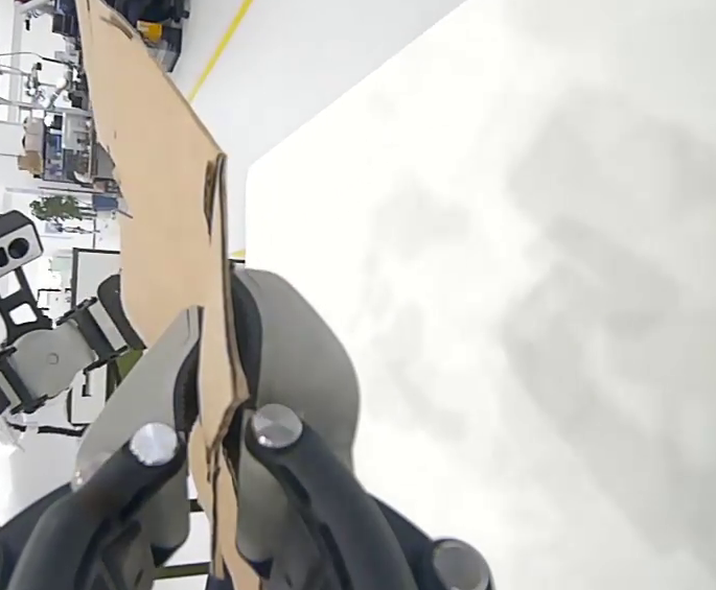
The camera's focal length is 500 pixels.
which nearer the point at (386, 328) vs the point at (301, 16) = The point at (386, 328).
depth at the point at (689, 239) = 27 cm.
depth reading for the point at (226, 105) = 300 cm.
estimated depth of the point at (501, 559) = 35 cm.
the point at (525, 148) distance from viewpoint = 35 cm.
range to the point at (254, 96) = 260 cm.
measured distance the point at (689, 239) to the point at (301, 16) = 224 cm.
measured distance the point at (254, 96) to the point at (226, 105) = 50 cm.
